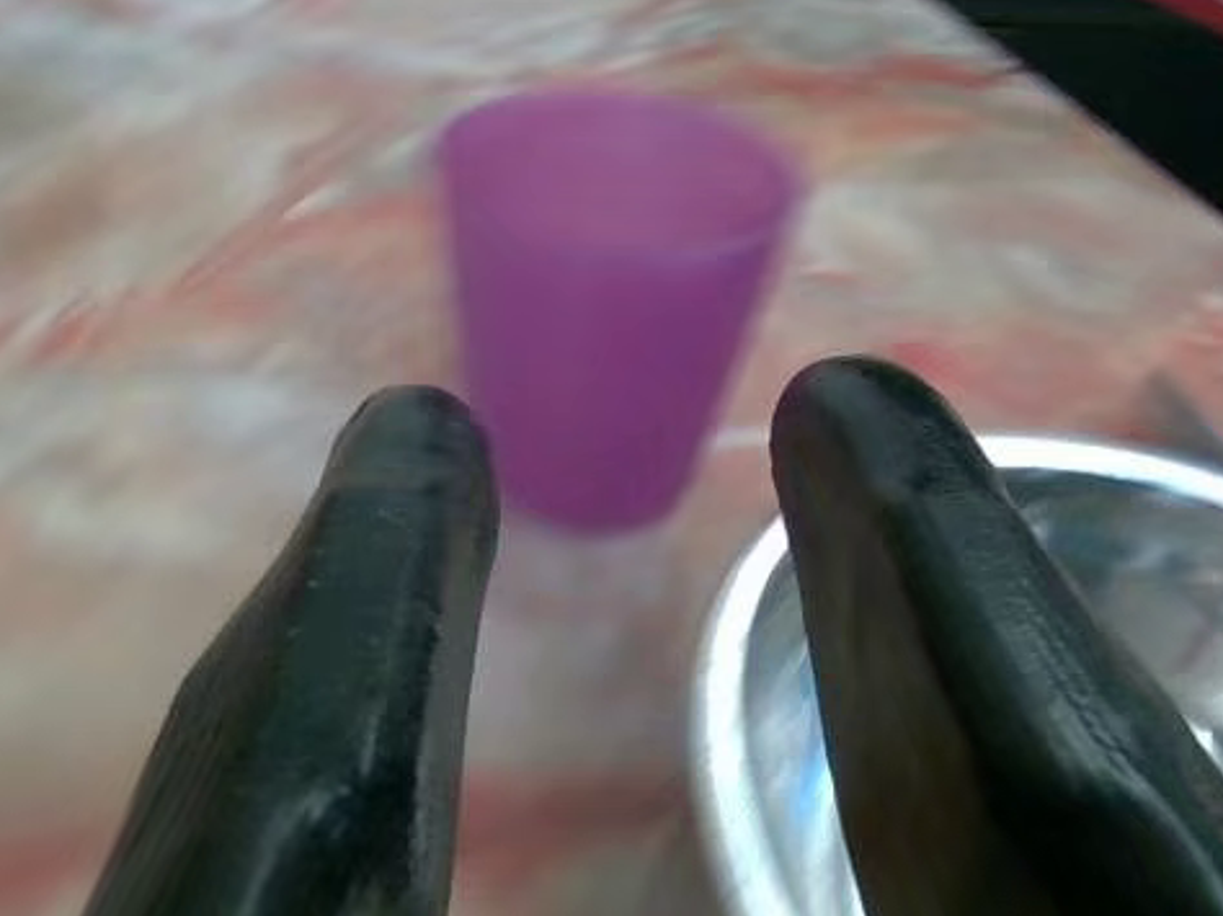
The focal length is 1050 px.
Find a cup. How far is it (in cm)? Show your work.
Location: (579, 370)
Opposite edges: (464, 324), (761, 288)
Span in pixels = √((761 - 464)² + (324 - 288)²) = 299 px
True span ≈ 5.9 cm
Distance from the camera = focal length · true span / span in pixels = 1050 · 5.9 / 299 = 20.7 cm
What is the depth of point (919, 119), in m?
0.466
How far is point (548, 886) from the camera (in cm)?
17.0
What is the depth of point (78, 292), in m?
0.306
